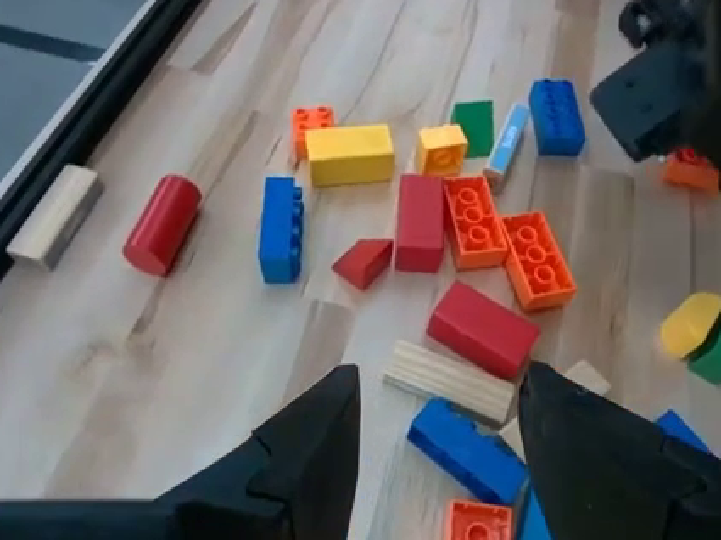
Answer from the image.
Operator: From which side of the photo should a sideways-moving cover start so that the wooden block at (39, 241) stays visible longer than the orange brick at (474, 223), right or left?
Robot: Right
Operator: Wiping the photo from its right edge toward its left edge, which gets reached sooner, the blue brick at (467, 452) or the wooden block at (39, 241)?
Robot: The blue brick
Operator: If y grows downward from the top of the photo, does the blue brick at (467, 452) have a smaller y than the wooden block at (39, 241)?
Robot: No
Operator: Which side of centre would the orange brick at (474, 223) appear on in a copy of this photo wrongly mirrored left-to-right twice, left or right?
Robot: Right
